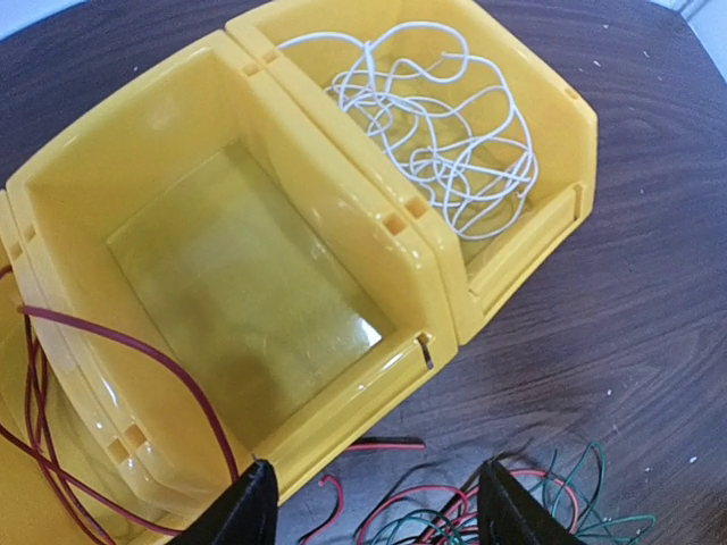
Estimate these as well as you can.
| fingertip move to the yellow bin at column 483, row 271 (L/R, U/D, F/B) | 4.7 cm to the right; 2.4 cm up; 9.0 cm forward |
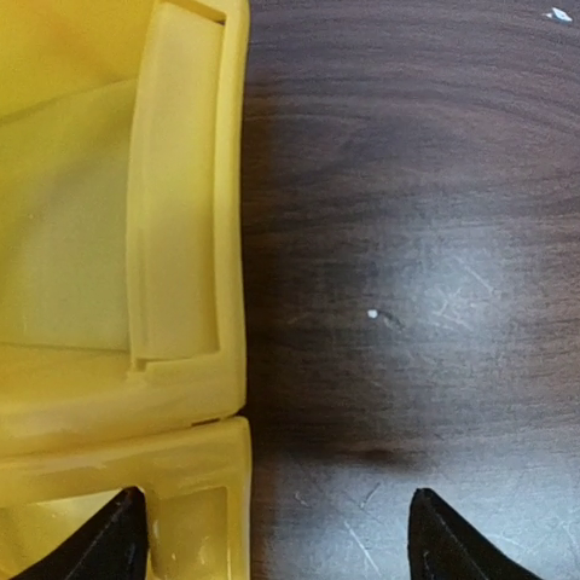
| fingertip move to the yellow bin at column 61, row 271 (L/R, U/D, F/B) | 8.1 cm to the left; 4.1 cm up; 6.5 cm forward |
